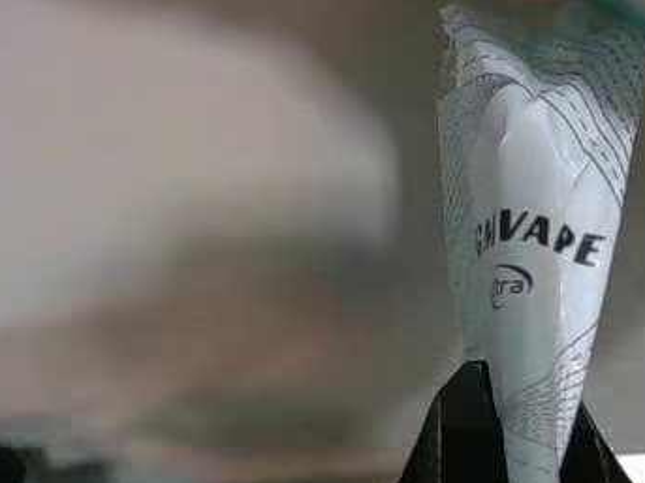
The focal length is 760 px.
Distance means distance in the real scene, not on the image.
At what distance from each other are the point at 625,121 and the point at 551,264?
3.0cm

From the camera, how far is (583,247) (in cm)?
8.1

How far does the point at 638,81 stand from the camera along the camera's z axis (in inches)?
4.03

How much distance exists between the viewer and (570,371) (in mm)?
76

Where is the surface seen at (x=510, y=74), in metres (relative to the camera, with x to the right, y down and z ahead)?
(0.024, -0.022, 0.098)

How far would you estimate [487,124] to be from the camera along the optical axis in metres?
0.092

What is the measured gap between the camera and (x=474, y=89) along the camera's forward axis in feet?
0.335

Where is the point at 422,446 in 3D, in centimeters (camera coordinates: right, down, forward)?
(1.1, 2.3, 8.5)

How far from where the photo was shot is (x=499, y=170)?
0.087m

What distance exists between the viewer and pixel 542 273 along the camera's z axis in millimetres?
78

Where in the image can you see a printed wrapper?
(544, 205)

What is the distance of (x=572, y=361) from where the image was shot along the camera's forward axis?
76mm
